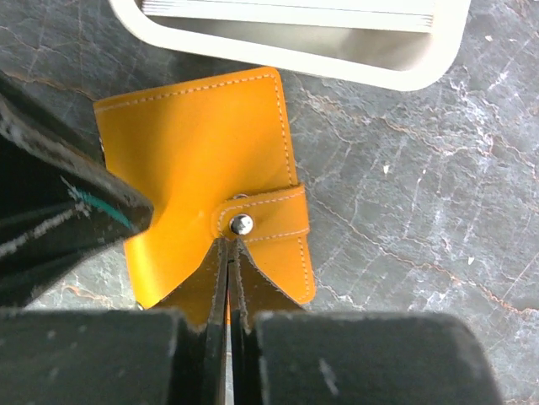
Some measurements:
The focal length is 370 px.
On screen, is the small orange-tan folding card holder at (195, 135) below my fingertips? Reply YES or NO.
NO.
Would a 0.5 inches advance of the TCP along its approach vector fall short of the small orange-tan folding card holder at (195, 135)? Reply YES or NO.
YES
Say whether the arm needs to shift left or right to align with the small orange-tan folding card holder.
Left.
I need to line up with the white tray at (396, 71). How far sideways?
Estimate: 2.0 inches right.
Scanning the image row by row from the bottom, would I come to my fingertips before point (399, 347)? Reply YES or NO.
NO.
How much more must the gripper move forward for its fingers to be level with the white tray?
0.7 inches.
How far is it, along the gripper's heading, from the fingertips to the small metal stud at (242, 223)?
Looks like 0.4 inches.
